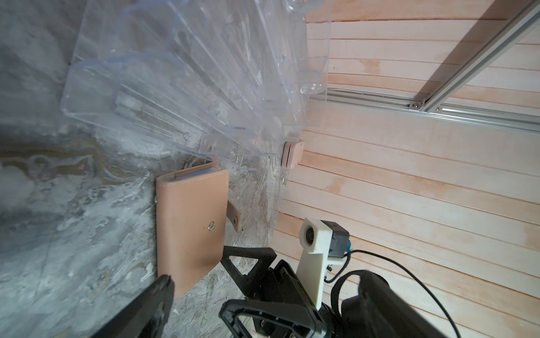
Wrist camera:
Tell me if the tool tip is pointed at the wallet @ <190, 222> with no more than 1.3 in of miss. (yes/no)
no
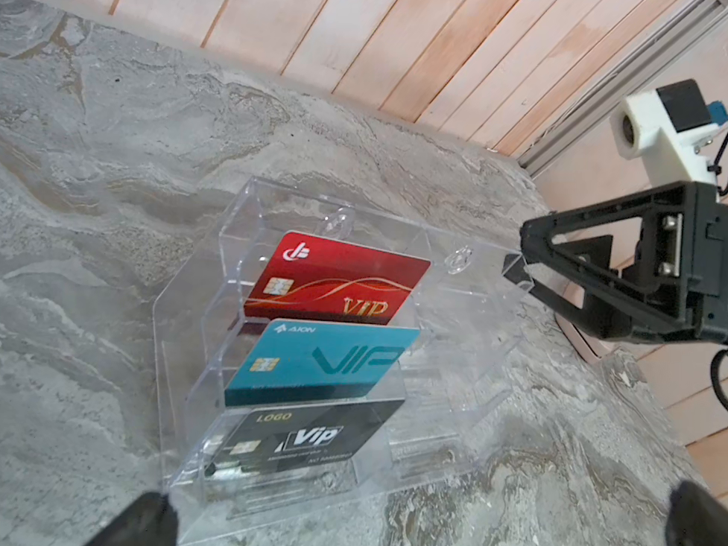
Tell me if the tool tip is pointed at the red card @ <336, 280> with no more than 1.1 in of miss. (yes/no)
no
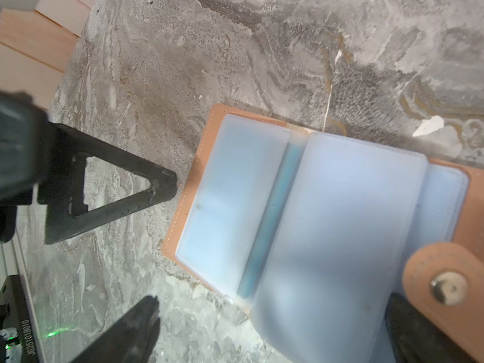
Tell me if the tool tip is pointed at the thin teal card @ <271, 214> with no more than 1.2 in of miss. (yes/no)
yes
